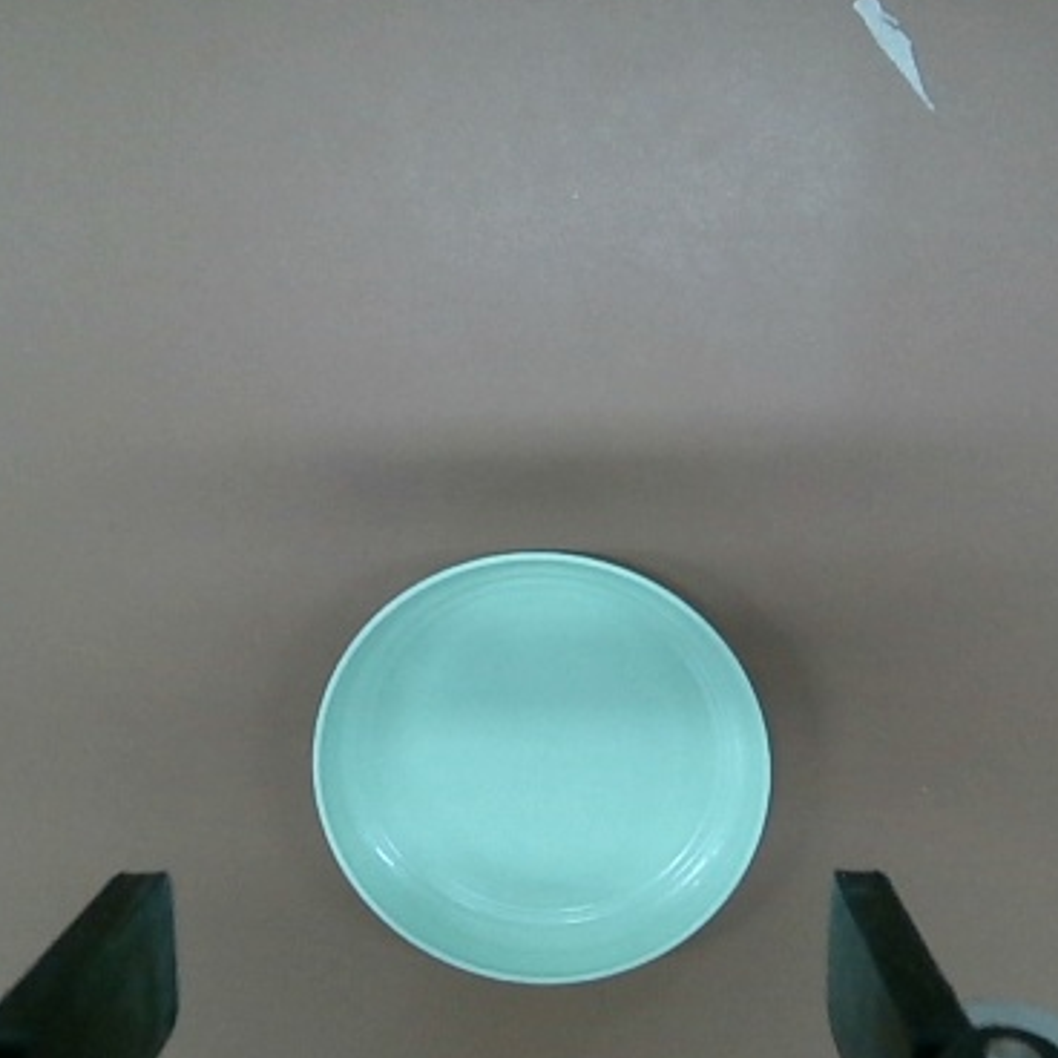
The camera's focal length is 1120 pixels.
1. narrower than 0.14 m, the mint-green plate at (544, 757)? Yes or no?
No
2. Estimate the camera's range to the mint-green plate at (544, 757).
About 19.7 in
